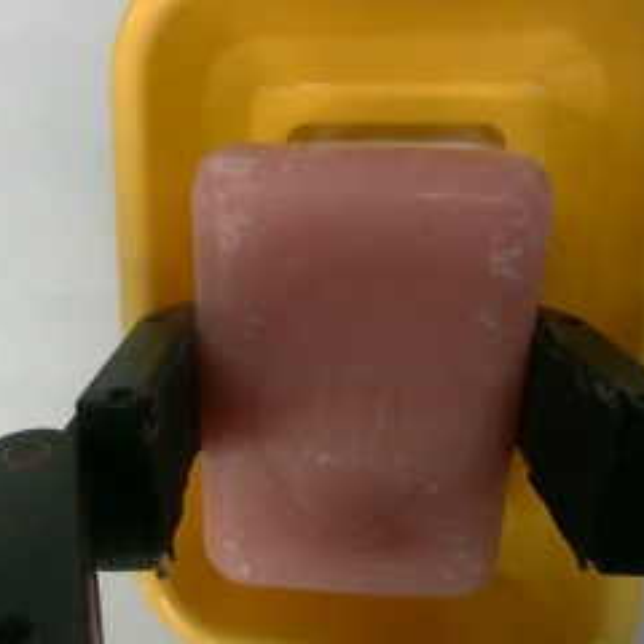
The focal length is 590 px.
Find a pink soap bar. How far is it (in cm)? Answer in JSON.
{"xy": [371, 245], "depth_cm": 7.4}
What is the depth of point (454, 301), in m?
0.076
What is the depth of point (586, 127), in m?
0.102
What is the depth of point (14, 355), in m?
0.151
